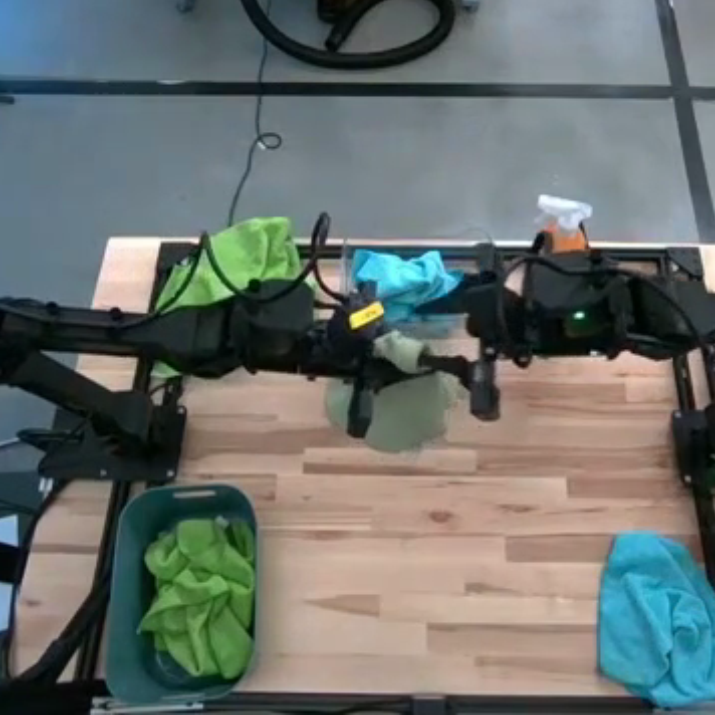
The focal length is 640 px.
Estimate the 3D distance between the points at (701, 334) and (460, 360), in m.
0.225
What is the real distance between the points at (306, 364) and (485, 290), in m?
0.223
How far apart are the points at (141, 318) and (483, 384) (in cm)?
36.6
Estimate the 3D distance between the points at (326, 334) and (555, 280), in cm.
26.8
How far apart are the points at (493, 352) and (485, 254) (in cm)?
12.5
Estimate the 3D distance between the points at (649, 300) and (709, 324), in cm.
6.0
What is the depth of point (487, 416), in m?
0.622
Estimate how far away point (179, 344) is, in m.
0.667
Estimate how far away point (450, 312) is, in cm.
70.0
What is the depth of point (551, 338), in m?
0.621
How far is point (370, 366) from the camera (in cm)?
70.3
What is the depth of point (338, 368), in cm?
70.5
